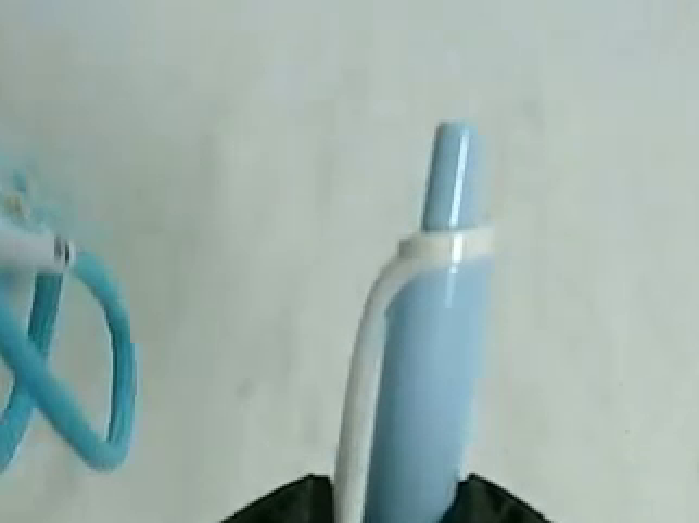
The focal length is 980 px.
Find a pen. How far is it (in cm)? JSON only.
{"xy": [415, 367], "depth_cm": 13.2}
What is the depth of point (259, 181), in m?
0.28
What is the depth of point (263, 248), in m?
0.28
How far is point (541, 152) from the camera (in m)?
0.28
